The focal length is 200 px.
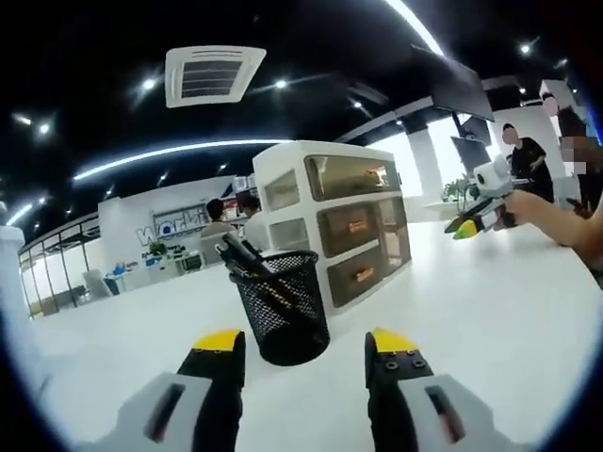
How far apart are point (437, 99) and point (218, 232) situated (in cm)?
207.6

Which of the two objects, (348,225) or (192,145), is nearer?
(348,225)

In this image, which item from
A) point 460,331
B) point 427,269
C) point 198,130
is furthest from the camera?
point 198,130

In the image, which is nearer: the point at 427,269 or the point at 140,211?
the point at 427,269

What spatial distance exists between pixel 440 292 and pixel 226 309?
363mm

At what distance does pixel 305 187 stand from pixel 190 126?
3.22 m

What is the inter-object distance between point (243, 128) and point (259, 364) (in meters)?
3.69

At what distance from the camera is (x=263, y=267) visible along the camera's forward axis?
205 mm

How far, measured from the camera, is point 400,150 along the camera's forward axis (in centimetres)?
390.2

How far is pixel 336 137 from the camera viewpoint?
4.36m

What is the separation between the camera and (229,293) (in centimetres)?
44.3

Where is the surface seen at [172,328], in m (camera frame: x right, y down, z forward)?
(-0.239, 0.161, 0.274)

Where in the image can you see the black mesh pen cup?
(281, 307)

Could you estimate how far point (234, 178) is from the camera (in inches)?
193.29

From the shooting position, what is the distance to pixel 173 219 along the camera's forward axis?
386.5 centimetres

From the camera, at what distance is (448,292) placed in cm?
21.4

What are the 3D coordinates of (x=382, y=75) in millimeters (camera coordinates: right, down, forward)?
(1222, -2582, 2194)

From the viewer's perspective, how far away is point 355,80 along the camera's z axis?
7.598 ft
